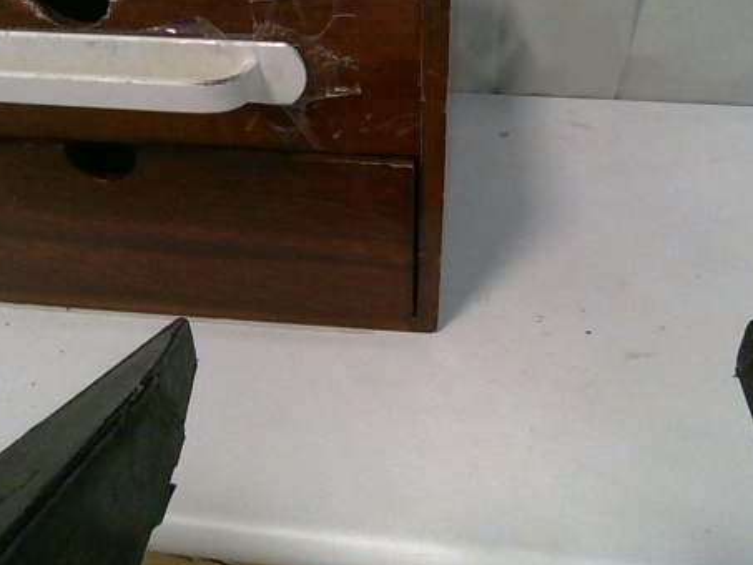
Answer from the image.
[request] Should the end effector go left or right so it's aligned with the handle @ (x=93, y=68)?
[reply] left
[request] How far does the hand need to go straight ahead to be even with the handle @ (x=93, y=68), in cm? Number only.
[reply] 21
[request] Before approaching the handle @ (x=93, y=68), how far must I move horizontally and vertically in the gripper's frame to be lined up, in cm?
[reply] left 15; down 3
